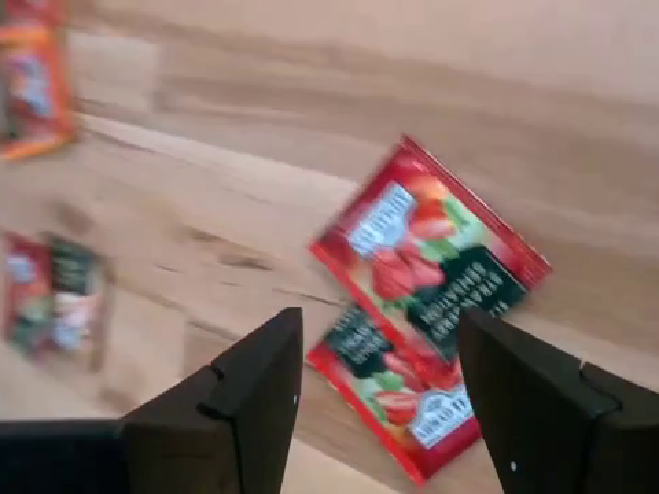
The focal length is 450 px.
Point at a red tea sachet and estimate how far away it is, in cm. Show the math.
Position in the image: (409, 400)
Opposite edges: (343, 315), (462, 451)
Size in the image = √((462 − 343)² + (451 − 315)²) = 181 px
Actual size ≈ 7.3 cm
Depth = focal length × actual size / size in the image = 450 × 7.3 / 181 = 18.1 cm
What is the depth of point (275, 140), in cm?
20.4
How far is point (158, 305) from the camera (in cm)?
25.0
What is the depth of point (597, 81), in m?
0.148
